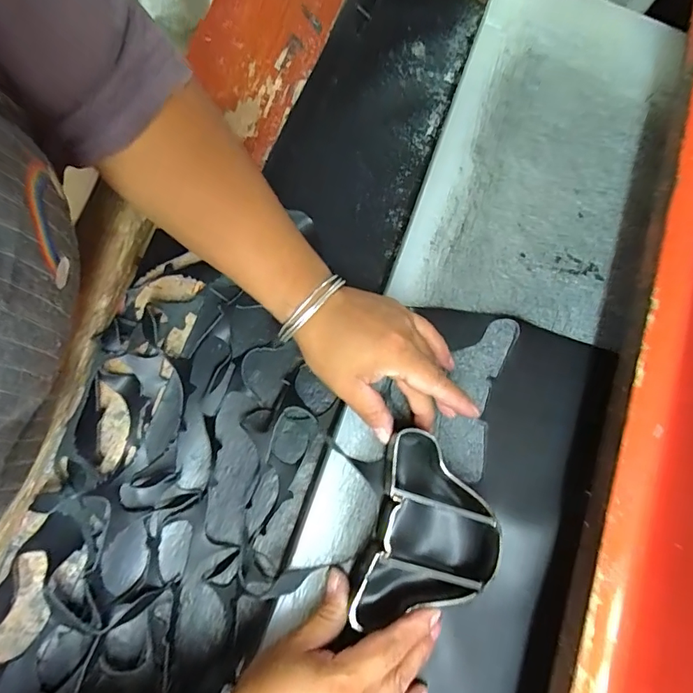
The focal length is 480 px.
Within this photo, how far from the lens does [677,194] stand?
0.373 meters

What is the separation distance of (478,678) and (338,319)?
11.78 inches

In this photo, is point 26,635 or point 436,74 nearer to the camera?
point 26,635

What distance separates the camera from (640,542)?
1.006 ft

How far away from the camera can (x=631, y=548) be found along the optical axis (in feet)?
1.007

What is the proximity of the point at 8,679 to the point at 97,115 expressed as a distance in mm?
377

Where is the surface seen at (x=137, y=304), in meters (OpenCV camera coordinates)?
(-0.169, -0.034, 0.388)

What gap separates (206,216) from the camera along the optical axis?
0.325m

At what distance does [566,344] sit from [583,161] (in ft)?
0.553

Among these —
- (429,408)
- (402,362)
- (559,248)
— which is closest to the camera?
(402,362)

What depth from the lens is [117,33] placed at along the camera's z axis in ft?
0.865

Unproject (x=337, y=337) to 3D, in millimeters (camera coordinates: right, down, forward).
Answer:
(-6, -6, 330)

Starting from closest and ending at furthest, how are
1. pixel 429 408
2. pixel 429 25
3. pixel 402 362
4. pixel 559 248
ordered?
pixel 402 362 < pixel 429 408 < pixel 559 248 < pixel 429 25

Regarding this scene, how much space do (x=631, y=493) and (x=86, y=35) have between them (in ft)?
1.372

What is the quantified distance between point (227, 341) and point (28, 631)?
25.0cm

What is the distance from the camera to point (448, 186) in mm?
419

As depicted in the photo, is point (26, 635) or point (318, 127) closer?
point (26, 635)

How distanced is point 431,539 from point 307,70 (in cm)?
41.9

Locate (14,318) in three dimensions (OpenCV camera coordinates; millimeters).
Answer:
(-148, -12, 213)

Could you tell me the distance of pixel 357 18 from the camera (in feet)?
1.445

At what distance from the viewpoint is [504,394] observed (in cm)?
39.5

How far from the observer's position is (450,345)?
0.395m
